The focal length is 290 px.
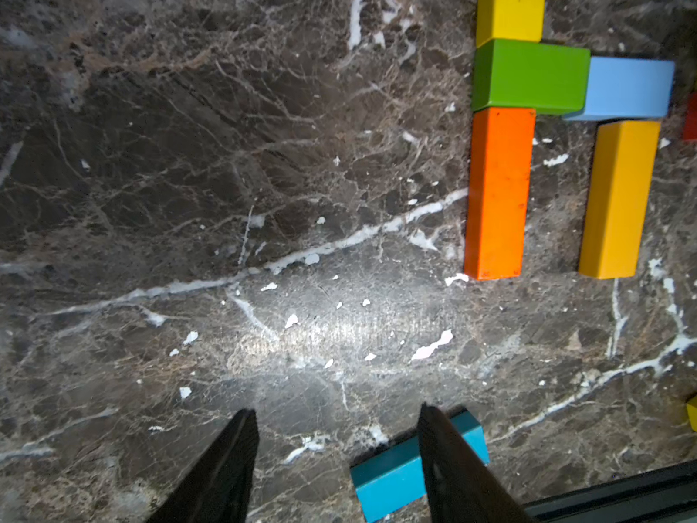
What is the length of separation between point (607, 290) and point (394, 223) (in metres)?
0.17

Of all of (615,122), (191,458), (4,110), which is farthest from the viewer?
(615,122)

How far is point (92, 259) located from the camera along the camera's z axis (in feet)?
0.45

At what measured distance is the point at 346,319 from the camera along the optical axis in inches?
6.93

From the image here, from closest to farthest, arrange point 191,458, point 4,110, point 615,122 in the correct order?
1. point 4,110
2. point 191,458
3. point 615,122

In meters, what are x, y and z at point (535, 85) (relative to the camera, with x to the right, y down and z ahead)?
(0.099, -0.088, 0.159)

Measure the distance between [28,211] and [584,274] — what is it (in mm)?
317

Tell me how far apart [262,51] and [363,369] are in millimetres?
173

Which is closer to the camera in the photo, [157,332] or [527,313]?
[157,332]

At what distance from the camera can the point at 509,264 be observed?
0.18 metres

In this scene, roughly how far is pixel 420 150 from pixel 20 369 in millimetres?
233

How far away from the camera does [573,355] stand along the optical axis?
8.84 inches

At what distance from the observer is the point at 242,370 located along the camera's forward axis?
0.17 metres

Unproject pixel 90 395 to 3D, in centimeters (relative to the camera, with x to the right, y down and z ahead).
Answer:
(-13.6, 6.6, 15.0)

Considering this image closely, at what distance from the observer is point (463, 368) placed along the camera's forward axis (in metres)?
0.20

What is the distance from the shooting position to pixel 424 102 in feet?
0.53

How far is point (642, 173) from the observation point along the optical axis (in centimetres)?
18.8

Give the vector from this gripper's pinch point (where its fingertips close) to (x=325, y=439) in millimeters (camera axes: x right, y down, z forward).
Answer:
(-10, 57, 92)

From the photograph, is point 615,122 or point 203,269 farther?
point 615,122

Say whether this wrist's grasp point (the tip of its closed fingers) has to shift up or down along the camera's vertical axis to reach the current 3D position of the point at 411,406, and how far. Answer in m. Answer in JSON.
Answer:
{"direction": "down", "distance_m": 0.042}

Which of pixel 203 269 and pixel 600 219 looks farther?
pixel 600 219

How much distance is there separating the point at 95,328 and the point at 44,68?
0.11 meters

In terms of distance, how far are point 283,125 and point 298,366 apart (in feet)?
0.41

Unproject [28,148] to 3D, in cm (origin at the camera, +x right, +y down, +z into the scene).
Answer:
(-14.4, -4.7, 12.3)

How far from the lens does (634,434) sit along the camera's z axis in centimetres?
25.7

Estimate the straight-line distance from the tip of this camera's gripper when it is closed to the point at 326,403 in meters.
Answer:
0.09

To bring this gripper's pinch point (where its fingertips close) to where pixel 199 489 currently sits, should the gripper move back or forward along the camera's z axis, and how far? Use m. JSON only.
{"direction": "back", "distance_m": 0.033}
